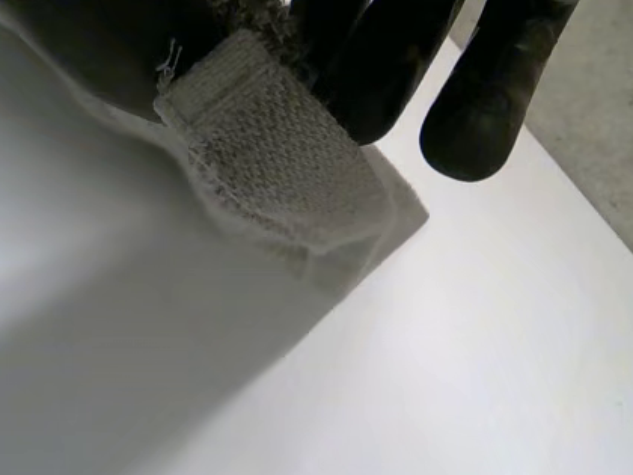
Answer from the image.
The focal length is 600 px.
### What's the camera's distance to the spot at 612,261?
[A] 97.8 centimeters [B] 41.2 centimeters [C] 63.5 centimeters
[C] 63.5 centimeters

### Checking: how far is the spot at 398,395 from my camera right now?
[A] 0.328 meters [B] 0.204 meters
[A] 0.328 meters

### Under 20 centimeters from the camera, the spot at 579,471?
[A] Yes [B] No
[B] No

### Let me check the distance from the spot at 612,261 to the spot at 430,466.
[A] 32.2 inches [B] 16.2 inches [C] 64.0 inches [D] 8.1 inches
[B] 16.2 inches

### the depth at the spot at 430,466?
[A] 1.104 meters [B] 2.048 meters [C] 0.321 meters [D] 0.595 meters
[C] 0.321 meters

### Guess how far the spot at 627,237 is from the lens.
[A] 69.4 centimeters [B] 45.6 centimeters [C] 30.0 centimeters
[A] 69.4 centimeters

